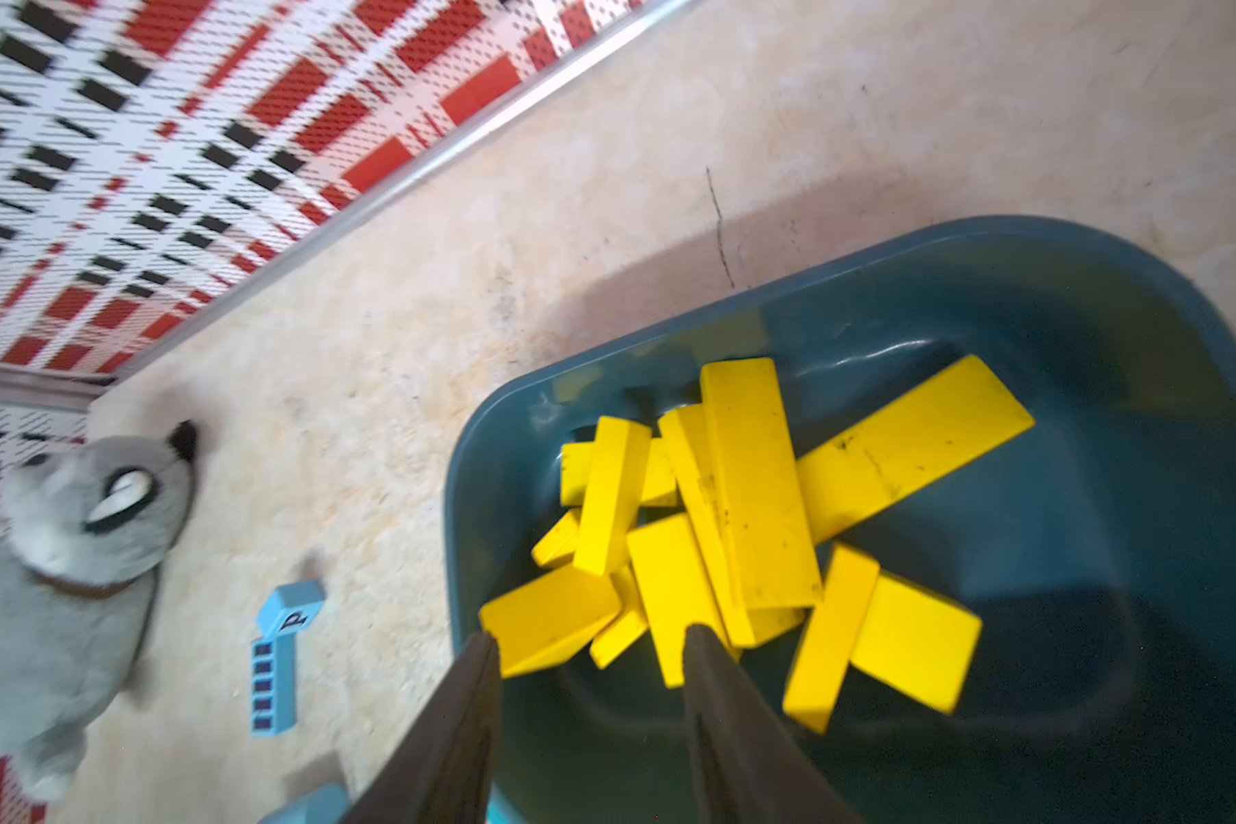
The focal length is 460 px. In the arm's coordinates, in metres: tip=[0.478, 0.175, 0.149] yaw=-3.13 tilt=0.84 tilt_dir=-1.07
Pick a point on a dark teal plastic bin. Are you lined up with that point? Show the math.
Dark teal plastic bin: pixel (978, 238)
Where the gripper would land if lowered straight down: (706, 605)
Error right in the image ≈ 0.093 m
Error up in the image ≈ 0.102 m
Image right, in the arm's axes = (cos(yaw), sin(yaw)) = (cos(-3.13), sin(-3.13)) = (-1.000, -0.012)
Image up, in the arm's axes = (-sin(yaw), cos(yaw)) = (0.012, -1.000)
Move = error right × image right + error up × image up = 0.093 × (-1.000, -0.012) + 0.102 × (0.012, -1.000) = (-0.092, -0.103) m
New position = tip + move = (0.478, 0.175) + (-0.092, -0.103) = (0.386, 0.072) m
Distance to move = √((-0.092)² + (-0.103)²) = 0.138 m
Lined up (within 0.02 m)? 0.138 ≥ 0.02, so no
